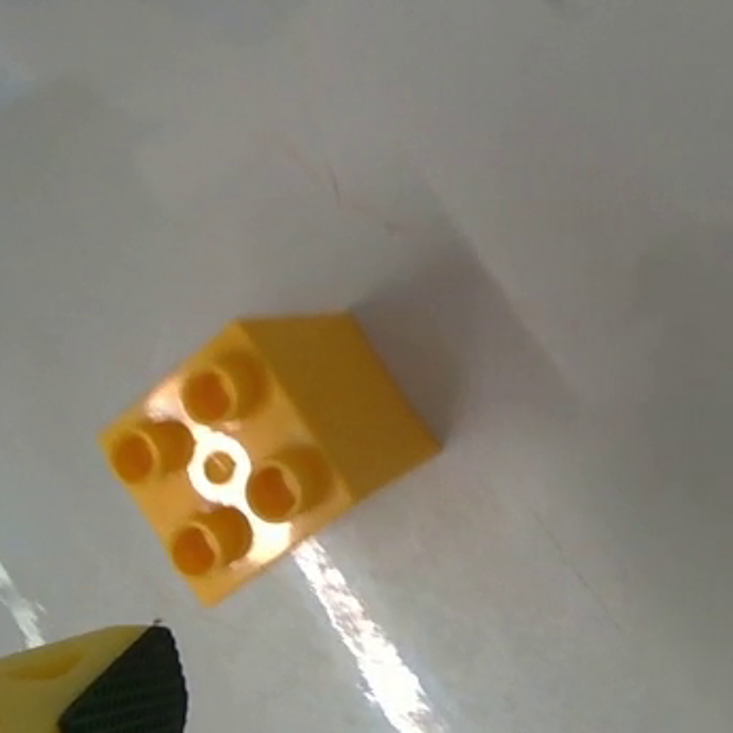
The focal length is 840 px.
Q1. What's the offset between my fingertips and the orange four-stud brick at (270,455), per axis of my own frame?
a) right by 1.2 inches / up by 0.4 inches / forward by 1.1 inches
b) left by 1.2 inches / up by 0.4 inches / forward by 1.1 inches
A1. b)

